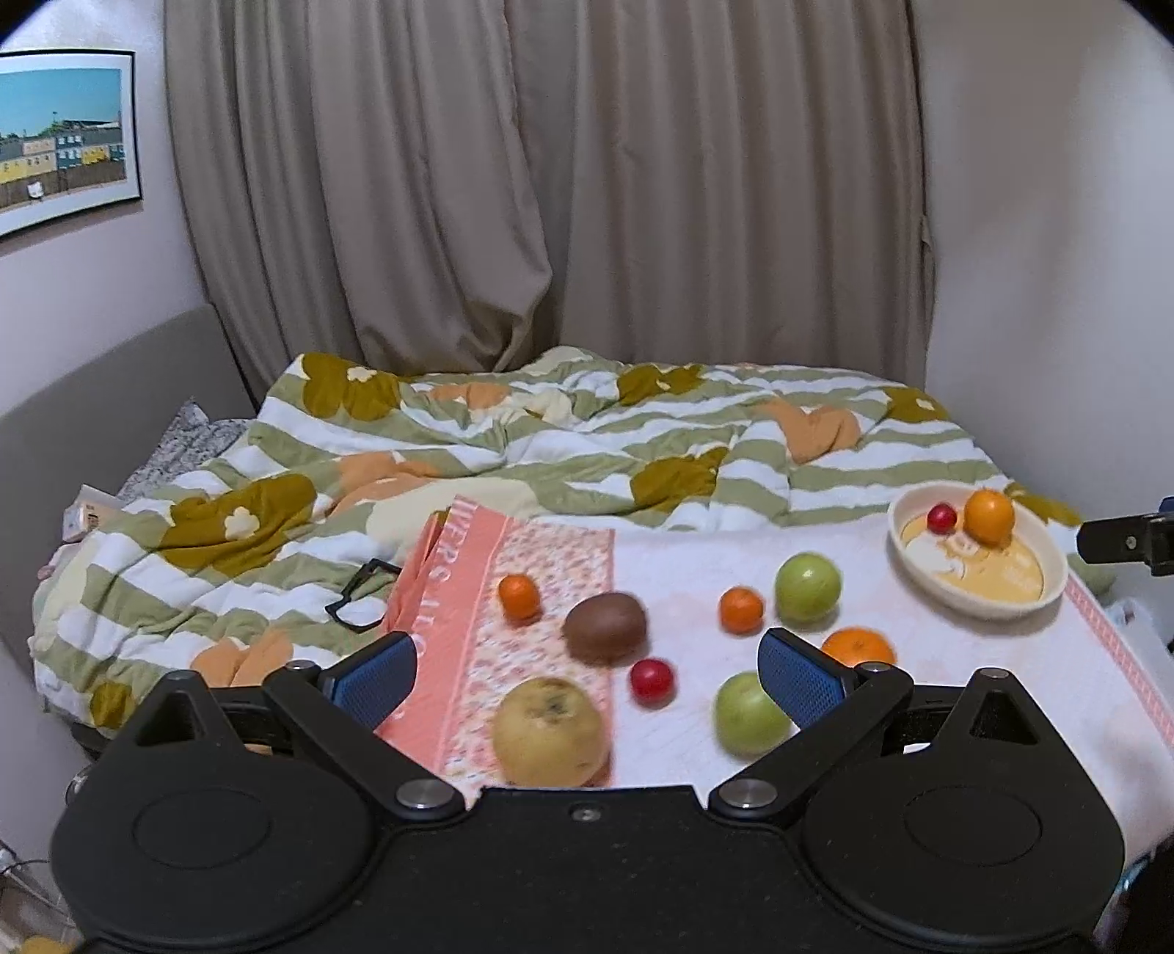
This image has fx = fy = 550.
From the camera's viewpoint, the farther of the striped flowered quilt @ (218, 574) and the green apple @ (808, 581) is the striped flowered quilt.
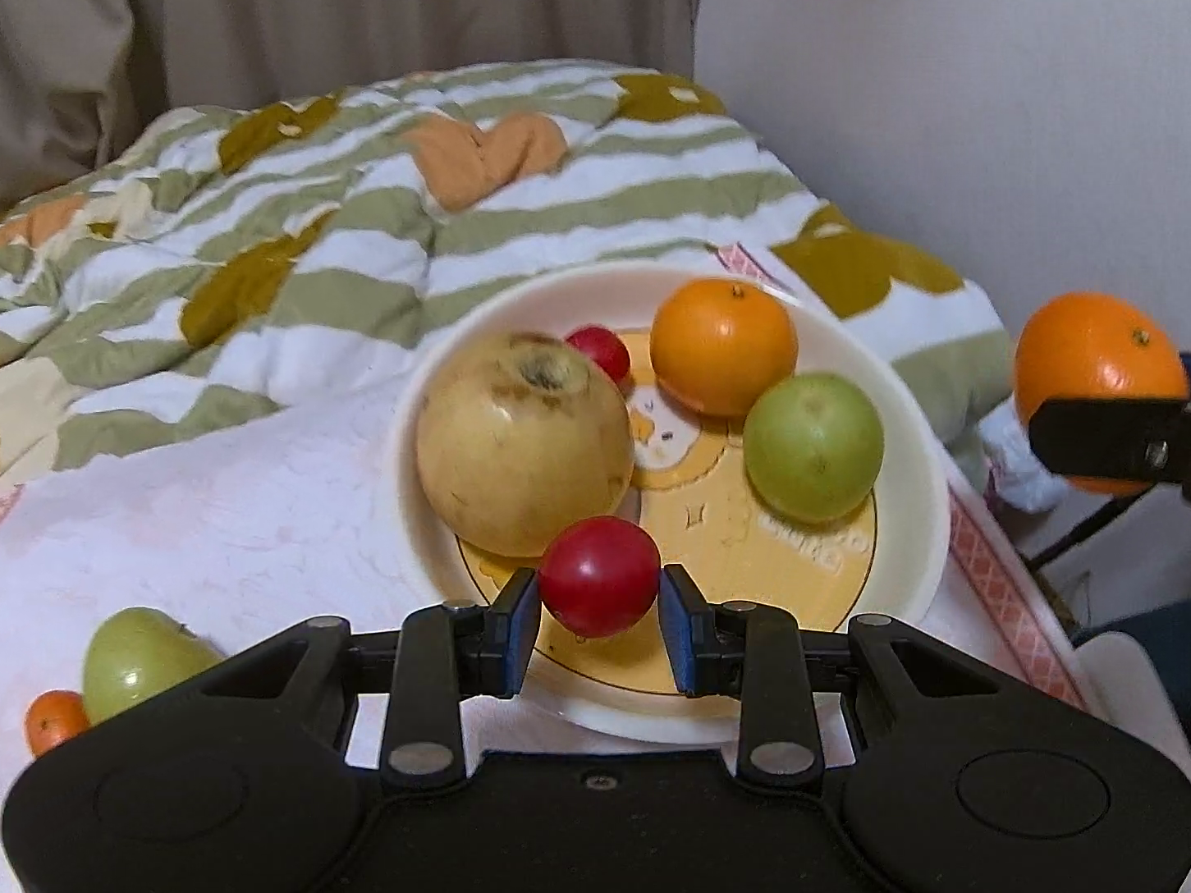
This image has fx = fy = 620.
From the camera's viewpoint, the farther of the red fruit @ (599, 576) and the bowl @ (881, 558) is the bowl.
